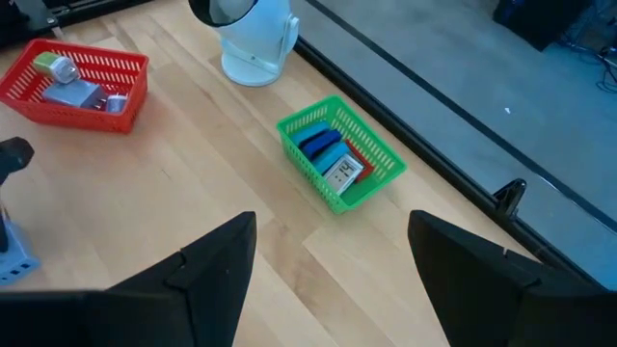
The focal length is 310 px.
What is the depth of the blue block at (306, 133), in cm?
46.9
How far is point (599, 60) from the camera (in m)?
2.41
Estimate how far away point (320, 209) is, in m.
0.43
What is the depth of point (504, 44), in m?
2.31
